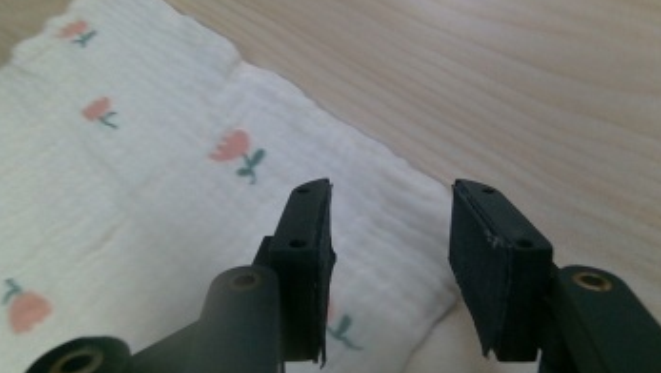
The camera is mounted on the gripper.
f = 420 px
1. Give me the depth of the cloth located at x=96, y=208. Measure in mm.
The depth is 186 mm.
